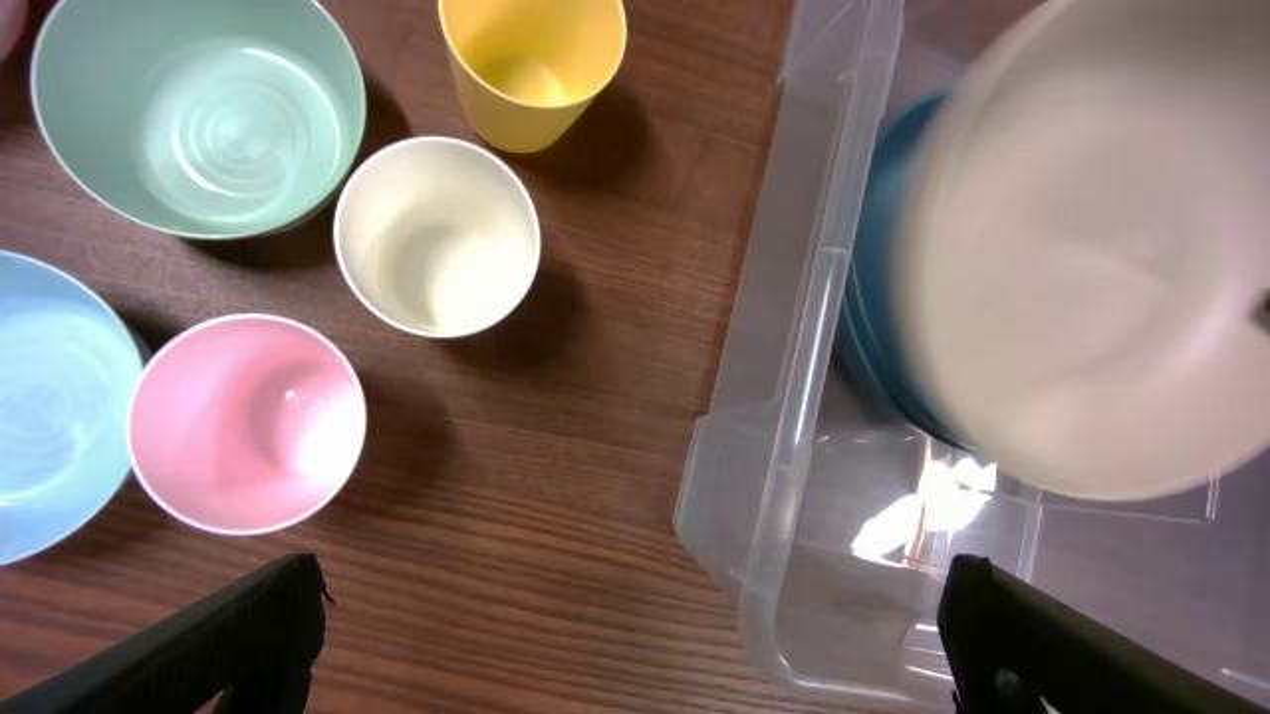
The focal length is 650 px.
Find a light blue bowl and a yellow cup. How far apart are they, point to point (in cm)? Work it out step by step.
Light blue bowl: pixel (72, 356), depth ≈ 28.2 cm
Yellow cup: pixel (536, 48), depth ≈ 33.2 cm
Offset across the image ≈ 25.4 cm
Depth offset = 33.2 - 28.2 = 5.0 cm
Distance = sqrt(offset across the image^2 + depth offset^2) = sqrt(25.4^2 + 5.0^2) = 25.9 cm
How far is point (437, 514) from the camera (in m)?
0.319
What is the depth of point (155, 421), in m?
0.227
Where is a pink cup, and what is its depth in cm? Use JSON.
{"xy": [249, 405], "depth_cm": 29.3}
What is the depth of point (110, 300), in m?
0.289
